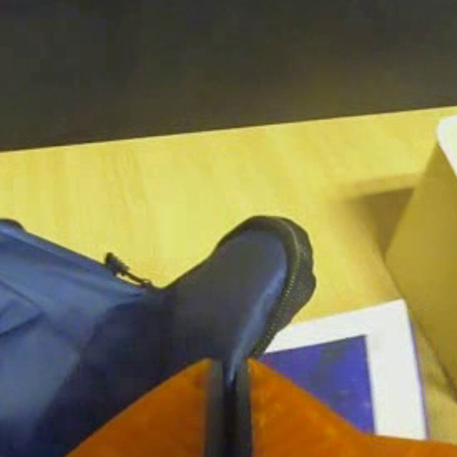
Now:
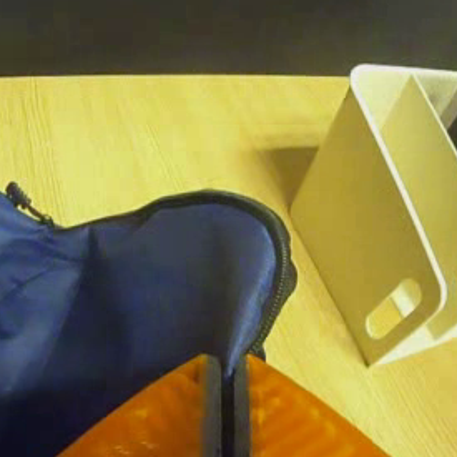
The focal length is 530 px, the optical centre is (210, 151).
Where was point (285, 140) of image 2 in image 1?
[375, 185]
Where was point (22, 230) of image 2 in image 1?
[122, 295]
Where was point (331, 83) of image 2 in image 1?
[418, 125]
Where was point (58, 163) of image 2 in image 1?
[156, 227]
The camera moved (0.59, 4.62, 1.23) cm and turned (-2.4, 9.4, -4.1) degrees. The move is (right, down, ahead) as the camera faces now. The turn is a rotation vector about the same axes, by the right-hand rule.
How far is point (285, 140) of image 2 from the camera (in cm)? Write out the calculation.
Same point in image 1: (375, 185)
Lens distortion: too large to triangulate
Depth by eye ≈ 67.4 cm
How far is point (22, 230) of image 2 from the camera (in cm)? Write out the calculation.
Same point in image 1: (122, 295)
Lens distortion: too large to triangulate
Depth by eye ≈ 36.1 cm
